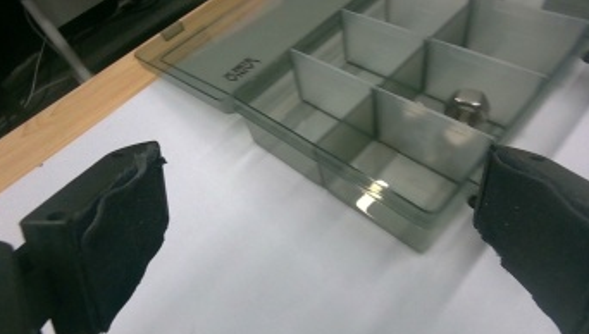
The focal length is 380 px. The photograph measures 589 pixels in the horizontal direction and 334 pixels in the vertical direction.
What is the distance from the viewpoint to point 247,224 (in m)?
0.208

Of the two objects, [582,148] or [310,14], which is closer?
[582,148]

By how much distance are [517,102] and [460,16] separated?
6.8 centimetres

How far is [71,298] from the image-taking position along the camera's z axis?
0.226 feet

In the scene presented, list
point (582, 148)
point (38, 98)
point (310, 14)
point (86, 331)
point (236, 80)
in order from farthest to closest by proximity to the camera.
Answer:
1. point (38, 98)
2. point (310, 14)
3. point (236, 80)
4. point (582, 148)
5. point (86, 331)

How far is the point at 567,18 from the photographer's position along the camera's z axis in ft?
0.652

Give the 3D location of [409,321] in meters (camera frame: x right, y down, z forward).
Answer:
(0.050, 0.068, 0.161)

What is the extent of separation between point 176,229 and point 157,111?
0.112m

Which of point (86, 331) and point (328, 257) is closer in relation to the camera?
point (86, 331)

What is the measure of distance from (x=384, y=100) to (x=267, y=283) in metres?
0.111

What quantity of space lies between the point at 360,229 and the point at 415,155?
0.053 metres

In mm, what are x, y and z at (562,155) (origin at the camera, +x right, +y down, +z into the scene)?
(143, -6, 197)

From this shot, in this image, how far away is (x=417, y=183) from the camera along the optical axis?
20.2 centimetres

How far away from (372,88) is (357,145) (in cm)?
3.3

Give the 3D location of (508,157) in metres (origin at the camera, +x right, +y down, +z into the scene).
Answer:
(0.051, -0.002, 0.088)

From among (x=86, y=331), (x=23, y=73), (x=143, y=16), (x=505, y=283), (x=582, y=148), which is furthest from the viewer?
(x=143, y=16)

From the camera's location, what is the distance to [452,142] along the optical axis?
0.179 m

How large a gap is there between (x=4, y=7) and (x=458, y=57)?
179.5 cm

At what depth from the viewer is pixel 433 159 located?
0.652 feet

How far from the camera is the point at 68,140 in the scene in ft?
1.034

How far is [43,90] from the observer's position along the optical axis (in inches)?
60.89

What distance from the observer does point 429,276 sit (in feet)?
0.563

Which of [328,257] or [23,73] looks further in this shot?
[23,73]
